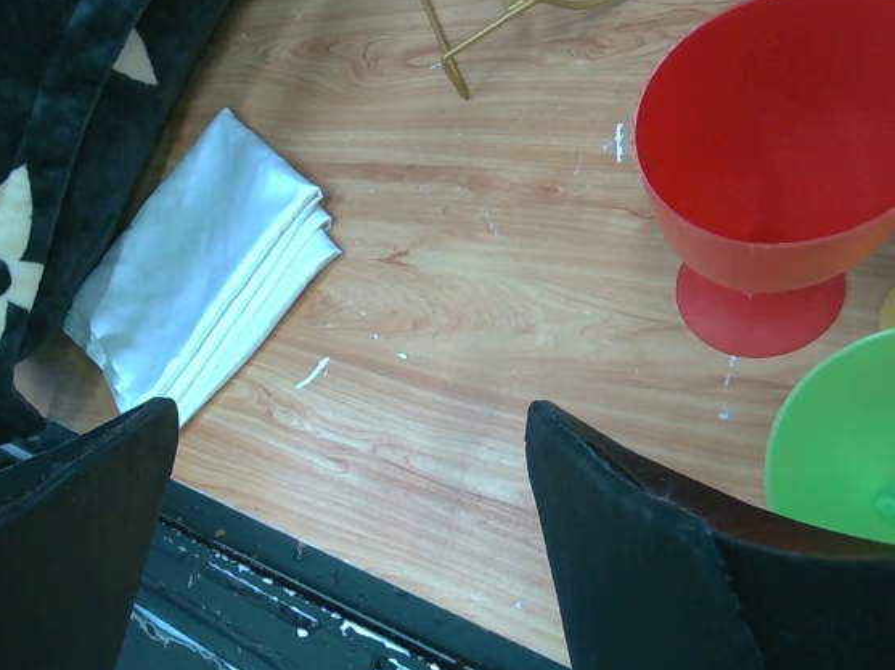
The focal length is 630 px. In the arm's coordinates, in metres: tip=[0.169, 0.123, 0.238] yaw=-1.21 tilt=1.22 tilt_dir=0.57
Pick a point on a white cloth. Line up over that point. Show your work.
White cloth: at (228, 241)
Where the gripper would land: (570, 478)
Gap right in the image ~ -0.247 m
Gap up in the image ~ 0.192 m
Image right, in the arm's axes = (cos(yaw), sin(yaw)) = (cos(-1.21), sin(-1.21)) = (0.353, -0.936)
Image up, in the arm's axes = (-sin(yaw), cos(yaw)) = (0.936, 0.353)
Move = gap right * image right + gap up * image up = -0.247 * (0.353, -0.936) + 0.192 * (0.936, 0.353) = (0.093, 0.299) m
Goal = tip + move = (0.169, 0.123) + (0.093, 0.299) = (0.262, 0.422) m
Length of the move = sqrt(0.093**2 + 0.299**2) = 0.313 m
Lined up to begin with (within 0.02 m)? 0.313 >= 0.02, so no
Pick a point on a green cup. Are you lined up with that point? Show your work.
Green cup: at (833, 436)
Where the gripper would land: (570, 478)
Gap right in the image ~ 0.108 m
Gap up in the image ~ 0.002 m
Image right, in the arm's axes = (cos(yaw), sin(yaw)) = (cos(-1.21), sin(-1.21)) = (0.353, -0.936)
Image up, in the arm's axes = (-sin(yaw), cos(yaw)) = (0.936, 0.353)
Move = gap right * image right + gap up * image up = 0.108 * (0.353, -0.936) + 0.002 * (0.936, 0.353) = (0.040, -0.100) m
Goal = tip + move = (0.169, 0.123) + (0.040, -0.100) = (0.209, 0.023) m
Length of the move = sqrt(0.040**2 + (-0.100)**2) = 0.108 m
Lined up (within 0.02 m)? 0.108 >= 0.02, so no
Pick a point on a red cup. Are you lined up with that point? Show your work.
Red cup: at (764, 129)
Where the gripper would land: (570, 478)
Gap right in the image ~ 0.107 m
Gap up in the image ~ 0.118 m
Image right, in the arm's axes = (cos(yaw), sin(yaw)) = (cos(-1.21), sin(-1.21)) = (0.353, -0.936)
Image up, in the arm's axes = (-sin(yaw), cos(yaw)) = (0.936, 0.353)
Move = gap right * image right + gap up * image up = 0.107 * (0.353, -0.936) + 0.118 * (0.936, 0.353) = (0.148, -0.058) m
Goal = tip + move = (0.169, 0.123) + (0.148, -0.058) = (0.317, 0.065) m
Length of the move = sqrt(0.148**2 + (-0.058)**2) = 0.159 m
Lined up (within 0.02 m)? 0.159 >= 0.02, so no
